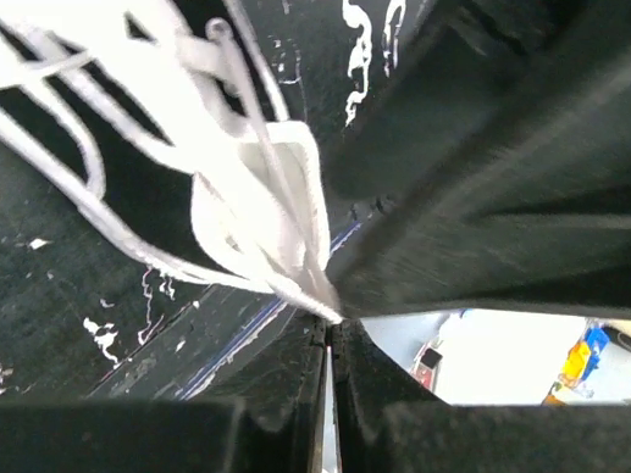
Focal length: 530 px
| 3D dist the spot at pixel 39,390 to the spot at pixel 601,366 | 2974 millimetres. |
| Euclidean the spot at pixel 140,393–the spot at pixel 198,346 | 44 millimetres. |
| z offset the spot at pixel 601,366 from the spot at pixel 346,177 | 2527 millimetres. |
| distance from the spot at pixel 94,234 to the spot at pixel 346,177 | 139 millimetres. |
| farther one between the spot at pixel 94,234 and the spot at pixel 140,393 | The spot at pixel 140,393. |
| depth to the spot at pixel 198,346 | 340 millimetres. |
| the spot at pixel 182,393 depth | 346 millimetres. |
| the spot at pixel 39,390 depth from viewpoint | 251 millimetres. |
